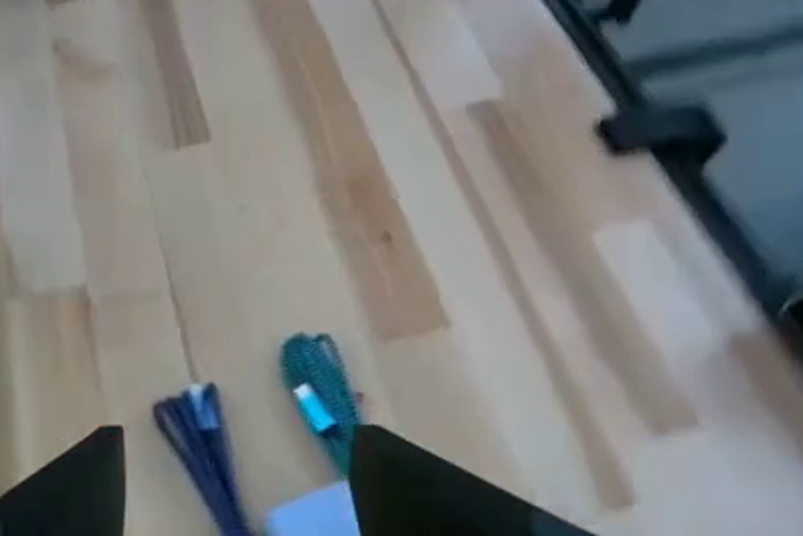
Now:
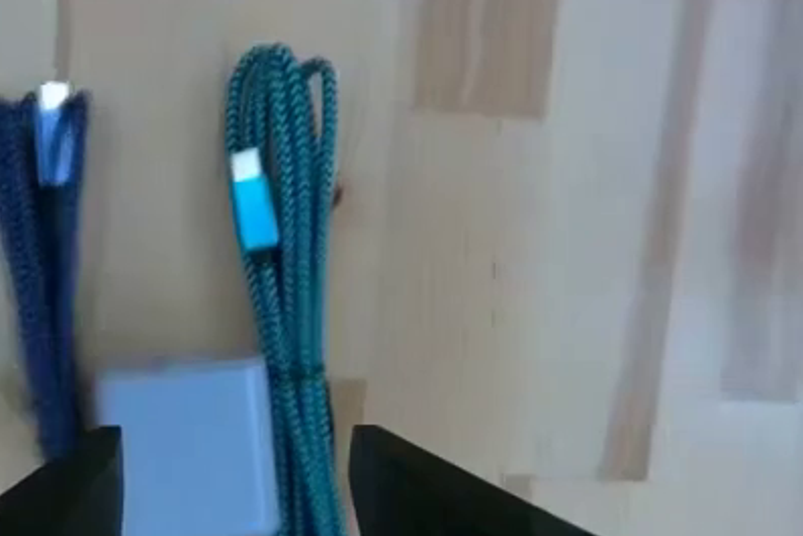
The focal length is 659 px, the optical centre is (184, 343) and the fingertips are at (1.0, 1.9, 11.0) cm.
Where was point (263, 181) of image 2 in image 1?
[315, 395]
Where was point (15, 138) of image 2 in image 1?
[184, 412]
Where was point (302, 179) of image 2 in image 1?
[335, 389]
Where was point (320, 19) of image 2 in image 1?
[315, 317]
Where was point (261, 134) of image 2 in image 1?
[305, 375]
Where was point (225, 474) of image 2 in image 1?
out of view
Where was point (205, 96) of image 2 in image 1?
[272, 369]
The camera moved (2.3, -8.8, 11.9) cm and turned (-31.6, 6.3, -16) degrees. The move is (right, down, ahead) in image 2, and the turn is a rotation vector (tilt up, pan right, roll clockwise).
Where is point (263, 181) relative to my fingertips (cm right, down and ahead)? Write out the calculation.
In image 1: (315, 395)
Lens distortion: small
Corrected for the turn = (315, 395) rotated by (31.6, -6.3, 16) degrees = (283, 42)
Parallax in y = 42 - 181 = -139 px
Pixels from centre = 42 - 343 = -301 px
Depth = (focal length × move down - pixels from centre × move ahead) / parallax = (659 × (-8.8) - (-301) × 11.9) / (-139) = (-5799.2 - (-3581.9)) / (-139) = -2217.3 / (-139) = 16.0 cm
Right of the camera = (x - centre x) × depth / focal length = (263 - 184) × 16.0 / 659 = 1.9 cm
Down from the camera = (y - centre y) × depth / focal length = (181 - 343) × 16.0 / 659 = -3.9 cm
From the fingertips = (right, down, depth) - fingertips = (1.9, -3.9, 16.0) - (1.0, 1.9, 11.0) = (0.9, -5.8, 5.0) cm
If I closed now, would that point be between the fingertips? no
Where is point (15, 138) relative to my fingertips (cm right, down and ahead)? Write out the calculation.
In image 1: (184, 412)
Lens distortion: small
Corrected for the turn = (184, 412) rotated by (31.6, -6.3, 16) degrees = (141, 17)
Parallax in x = 141 - 15 = 126 px
Pixels from centre = 141 - 184 = -43 px
Depth = (focal length × move right - pixels from centre × move ahead) / parallax = (659 × 2.3 - (-43) × 11.9) / 126 = (1515.7 - (-511.7)) / 126 = 2027.4 / 126 = 16.1 cm
Right of the camera = (x - centre x) × depth / focal length = (15 - 184) × 16.1 / 659 = -4.1 cm
Down from the camera = (y - centre y) × depth / focal length = (138 - 343) × 16.1 / 659 = -5.0 cm
From the fingertips = (right, down, depth) - fingertips = (-4.1, -5.0, 16.1) - (1.0, 1.9, 11.0) = (-5.1, -6.9, 5.1) cm
If I closed now, would that point be between the fingertips? no
